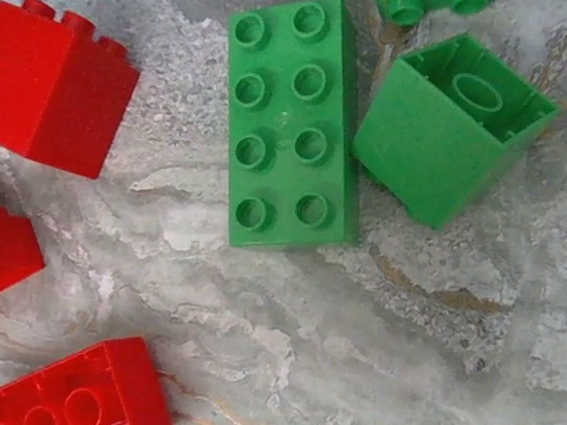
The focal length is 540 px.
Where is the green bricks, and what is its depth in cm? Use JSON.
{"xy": [290, 123], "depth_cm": 14.0}
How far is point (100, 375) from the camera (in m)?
0.152
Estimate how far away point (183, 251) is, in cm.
16.9
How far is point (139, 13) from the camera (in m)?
0.177
